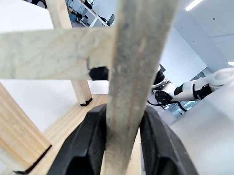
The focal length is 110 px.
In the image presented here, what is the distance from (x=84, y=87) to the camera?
0.23 metres

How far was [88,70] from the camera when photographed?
0.07 m

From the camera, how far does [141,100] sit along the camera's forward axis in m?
0.06

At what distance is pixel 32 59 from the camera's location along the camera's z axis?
6.5cm

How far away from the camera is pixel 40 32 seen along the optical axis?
0.06 metres

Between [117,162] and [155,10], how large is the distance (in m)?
0.10

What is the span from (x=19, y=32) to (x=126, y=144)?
0.10 m

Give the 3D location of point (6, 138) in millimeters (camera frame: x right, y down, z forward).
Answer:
(-86, 32, 82)

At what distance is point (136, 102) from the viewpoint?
0.205ft

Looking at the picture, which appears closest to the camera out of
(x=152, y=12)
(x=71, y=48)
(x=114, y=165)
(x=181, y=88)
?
(x=152, y=12)

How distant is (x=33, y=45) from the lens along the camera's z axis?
63mm

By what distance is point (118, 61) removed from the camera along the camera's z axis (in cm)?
5.2

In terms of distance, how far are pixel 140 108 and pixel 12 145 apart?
110 millimetres

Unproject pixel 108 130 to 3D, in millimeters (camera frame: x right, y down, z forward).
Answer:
(-8, 23, 74)

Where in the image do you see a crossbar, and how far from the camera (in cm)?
(48,54), 6.4 cm

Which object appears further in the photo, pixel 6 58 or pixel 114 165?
pixel 114 165
